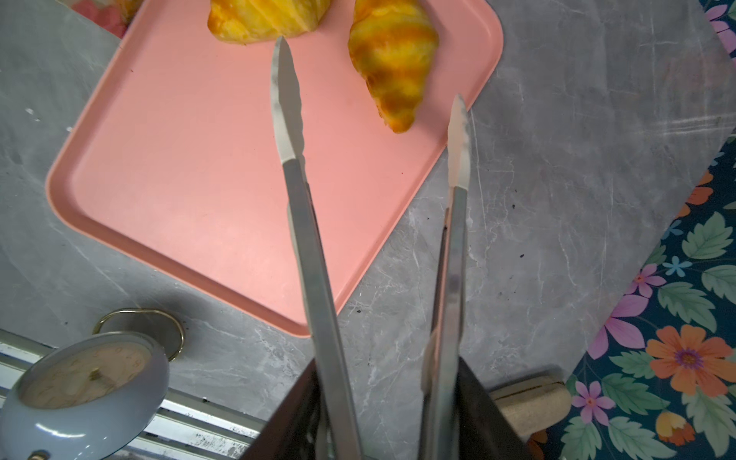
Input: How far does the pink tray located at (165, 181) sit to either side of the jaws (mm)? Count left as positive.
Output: 198
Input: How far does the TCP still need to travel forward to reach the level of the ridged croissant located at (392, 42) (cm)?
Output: 19.2
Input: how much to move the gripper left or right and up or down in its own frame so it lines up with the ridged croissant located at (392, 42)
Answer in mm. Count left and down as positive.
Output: [-9, -116]
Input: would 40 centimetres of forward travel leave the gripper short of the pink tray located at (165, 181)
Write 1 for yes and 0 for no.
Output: 0
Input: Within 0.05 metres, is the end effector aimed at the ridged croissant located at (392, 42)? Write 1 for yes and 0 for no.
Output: 0
